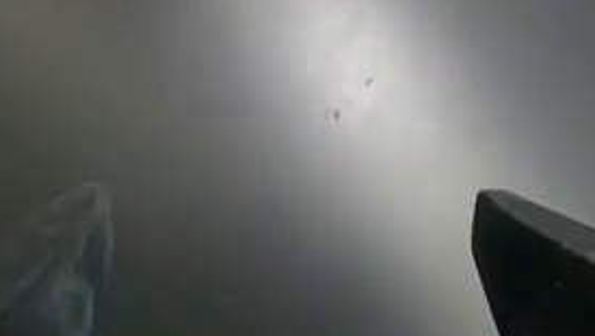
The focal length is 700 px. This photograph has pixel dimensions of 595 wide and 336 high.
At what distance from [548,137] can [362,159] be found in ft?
0.195

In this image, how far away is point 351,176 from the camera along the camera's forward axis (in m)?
0.226

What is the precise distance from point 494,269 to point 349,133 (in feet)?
0.405

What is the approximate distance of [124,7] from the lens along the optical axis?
0.228 m

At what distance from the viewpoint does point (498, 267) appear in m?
0.105

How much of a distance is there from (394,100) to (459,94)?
2.1 centimetres

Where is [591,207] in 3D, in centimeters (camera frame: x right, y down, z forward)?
(9.1, 1.1, 22.9)

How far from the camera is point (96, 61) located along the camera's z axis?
0.225 m

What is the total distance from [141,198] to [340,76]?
0.075 metres

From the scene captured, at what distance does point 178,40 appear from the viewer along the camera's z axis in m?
0.228

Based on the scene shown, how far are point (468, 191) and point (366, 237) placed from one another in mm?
35

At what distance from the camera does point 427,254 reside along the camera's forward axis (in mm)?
224

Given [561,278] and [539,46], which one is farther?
[539,46]

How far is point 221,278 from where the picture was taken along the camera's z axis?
0.722 feet

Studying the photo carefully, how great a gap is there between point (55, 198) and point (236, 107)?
65 mm

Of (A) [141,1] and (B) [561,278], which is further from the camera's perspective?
(A) [141,1]

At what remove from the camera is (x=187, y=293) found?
21.9 centimetres

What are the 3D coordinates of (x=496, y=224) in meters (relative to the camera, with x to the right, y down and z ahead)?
(0.028, 0.008, 0.105)

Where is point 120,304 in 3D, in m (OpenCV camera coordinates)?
(-0.055, 0.042, 0.218)

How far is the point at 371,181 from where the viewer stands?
0.226m

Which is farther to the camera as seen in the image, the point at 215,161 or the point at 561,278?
the point at 215,161
